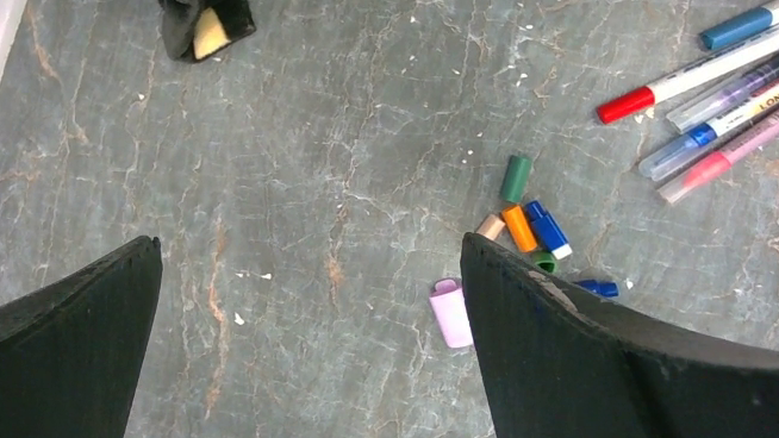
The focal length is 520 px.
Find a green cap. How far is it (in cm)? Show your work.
Position in the image: (519, 166)
Endpoints: (510, 201), (522, 156)
Span in the image = sqrt((522 - 510)^2 + (201 - 156)^2) = 47 px
Real span ≈ 3.1 cm
Depth = focal length * real span / span in the image = 520 * 3.1 / 47 = 34.3 cm
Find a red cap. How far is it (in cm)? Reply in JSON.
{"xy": [624, 106], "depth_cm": 31.4}
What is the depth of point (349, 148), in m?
0.382
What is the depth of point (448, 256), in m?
0.367
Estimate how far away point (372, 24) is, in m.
0.368
